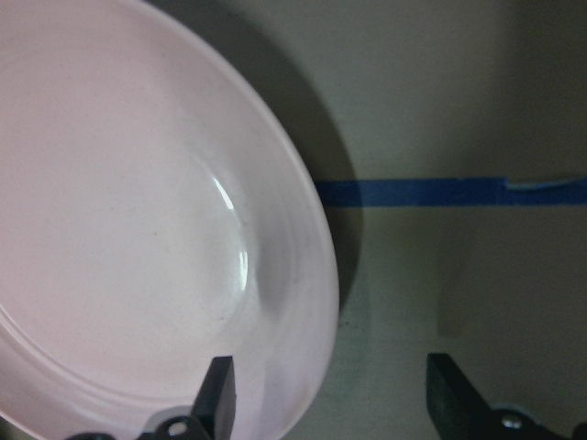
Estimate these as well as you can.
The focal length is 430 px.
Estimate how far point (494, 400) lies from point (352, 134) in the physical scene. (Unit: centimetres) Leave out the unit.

12.0

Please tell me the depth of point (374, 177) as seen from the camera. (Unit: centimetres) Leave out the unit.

14.9

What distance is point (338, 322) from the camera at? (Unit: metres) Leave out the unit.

0.173

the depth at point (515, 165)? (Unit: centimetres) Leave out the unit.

13.8

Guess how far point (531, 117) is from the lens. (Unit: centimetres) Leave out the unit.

13.2

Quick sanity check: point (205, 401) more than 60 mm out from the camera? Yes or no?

Yes.

